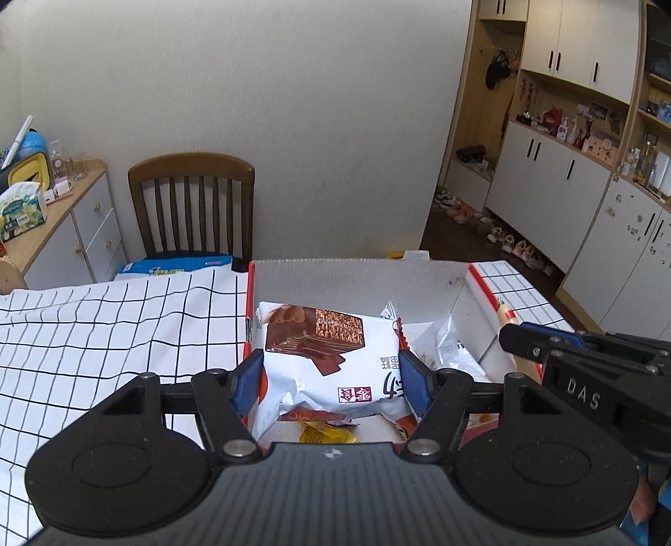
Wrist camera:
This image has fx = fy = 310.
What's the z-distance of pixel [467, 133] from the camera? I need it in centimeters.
approx. 253.9 centimeters
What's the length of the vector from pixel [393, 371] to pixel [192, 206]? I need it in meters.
approx. 1.016 meters
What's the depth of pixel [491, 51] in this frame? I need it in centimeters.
approx. 201.9 centimeters
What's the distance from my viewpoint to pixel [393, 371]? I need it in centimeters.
approx. 13.1 centimeters
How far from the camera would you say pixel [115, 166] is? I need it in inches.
approx. 31.6 inches
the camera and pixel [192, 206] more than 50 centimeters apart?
yes
